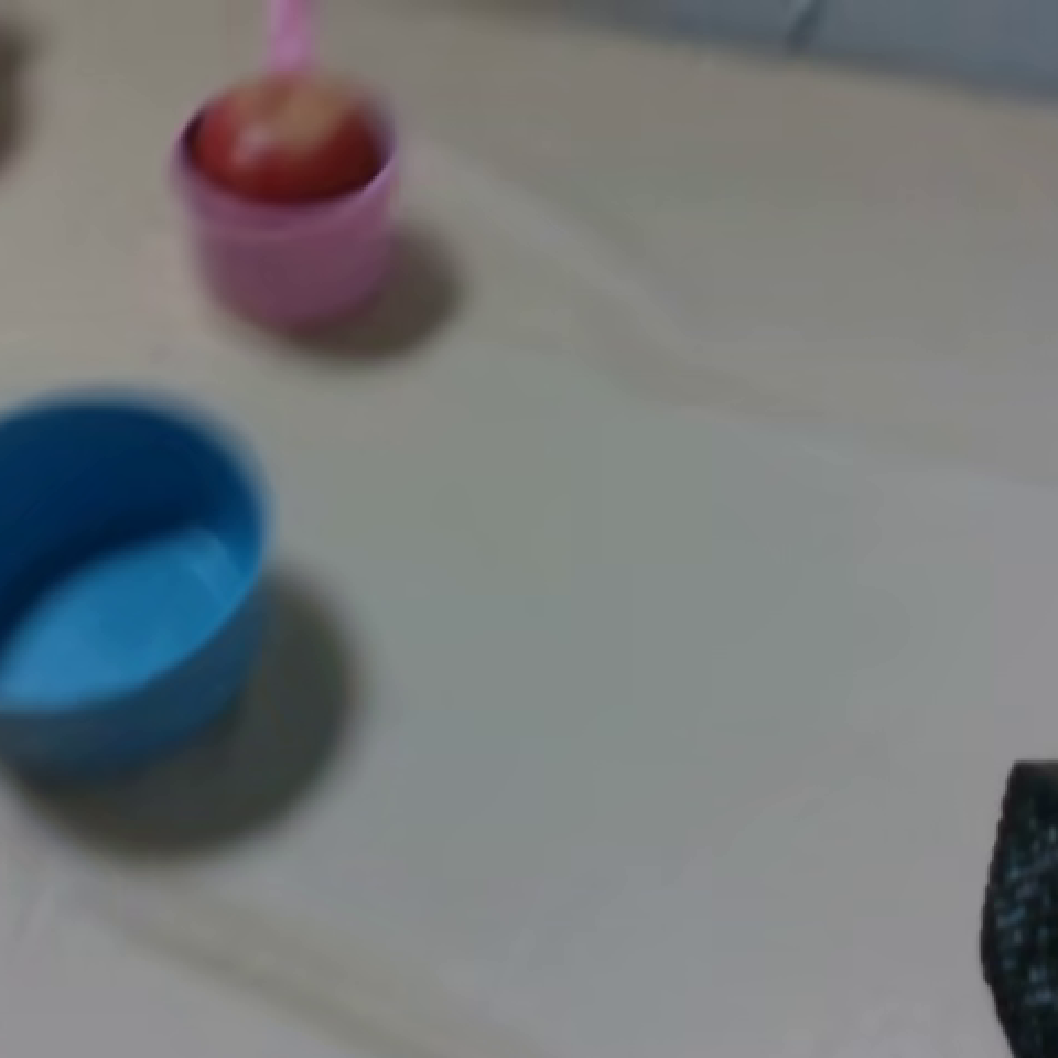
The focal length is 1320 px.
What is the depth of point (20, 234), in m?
0.559
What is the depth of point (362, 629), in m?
0.432
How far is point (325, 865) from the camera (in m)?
0.381
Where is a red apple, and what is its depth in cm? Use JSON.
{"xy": [285, 137], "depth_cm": 48.7}
